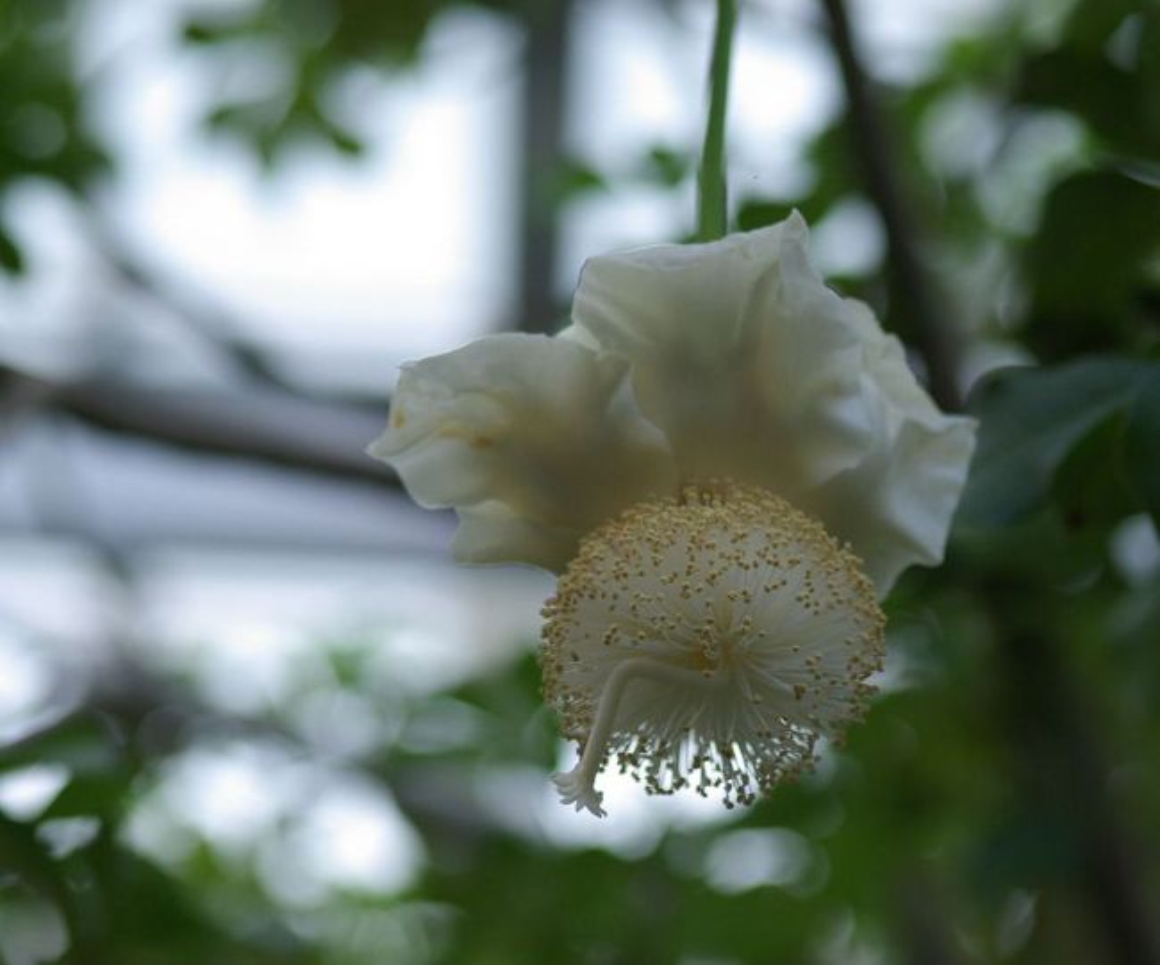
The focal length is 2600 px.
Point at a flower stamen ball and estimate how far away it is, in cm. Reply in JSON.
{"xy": [707, 646], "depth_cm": 52.7}
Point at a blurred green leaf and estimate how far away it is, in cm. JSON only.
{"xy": [1039, 430], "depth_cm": 57.9}
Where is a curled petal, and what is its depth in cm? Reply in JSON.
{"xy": [737, 355], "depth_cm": 54.7}
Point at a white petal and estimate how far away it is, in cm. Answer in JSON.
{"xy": [523, 446], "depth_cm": 55.4}
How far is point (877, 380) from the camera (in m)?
0.553
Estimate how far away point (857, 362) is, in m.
0.533
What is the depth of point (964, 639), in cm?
85.1
